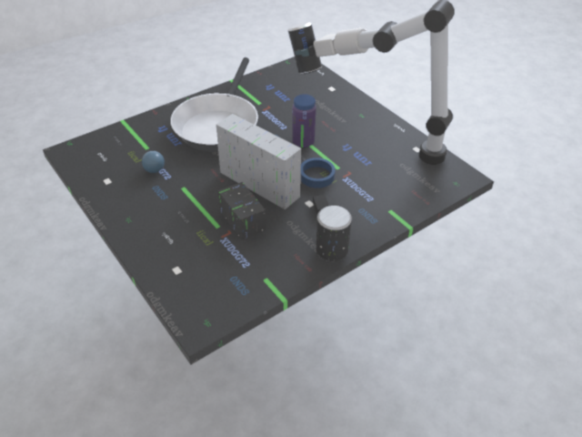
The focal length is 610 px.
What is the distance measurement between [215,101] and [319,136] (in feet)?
1.079

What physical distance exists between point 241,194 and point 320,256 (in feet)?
0.783

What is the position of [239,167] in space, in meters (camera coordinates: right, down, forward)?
(-0.128, -0.128, 1.517)

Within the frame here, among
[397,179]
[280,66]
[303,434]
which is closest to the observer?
[397,179]

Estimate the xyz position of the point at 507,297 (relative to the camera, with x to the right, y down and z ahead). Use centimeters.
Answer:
(74.5, 27.0, 209.4)

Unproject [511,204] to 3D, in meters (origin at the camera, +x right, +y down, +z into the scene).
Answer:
(0.878, -0.056, 2.427)

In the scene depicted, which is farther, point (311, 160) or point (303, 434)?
point (303, 434)

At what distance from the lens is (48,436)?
172.8 centimetres

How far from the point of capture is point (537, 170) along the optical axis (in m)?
2.576

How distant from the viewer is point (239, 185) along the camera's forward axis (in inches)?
57.24

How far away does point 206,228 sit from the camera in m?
1.443

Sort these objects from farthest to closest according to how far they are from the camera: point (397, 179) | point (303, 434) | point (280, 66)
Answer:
1. point (280, 66)
2. point (303, 434)
3. point (397, 179)

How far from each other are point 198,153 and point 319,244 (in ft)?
1.605

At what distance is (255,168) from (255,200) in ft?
0.331

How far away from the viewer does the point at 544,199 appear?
244.7 cm

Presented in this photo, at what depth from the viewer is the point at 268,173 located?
4.763 ft

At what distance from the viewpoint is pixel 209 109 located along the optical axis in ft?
5.836

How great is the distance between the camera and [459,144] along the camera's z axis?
2.702m

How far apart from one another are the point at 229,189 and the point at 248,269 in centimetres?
20.6

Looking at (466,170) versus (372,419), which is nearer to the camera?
(466,170)

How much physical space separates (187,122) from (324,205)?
521 millimetres

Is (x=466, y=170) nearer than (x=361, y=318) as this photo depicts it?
Yes

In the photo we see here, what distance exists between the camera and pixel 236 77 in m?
1.810
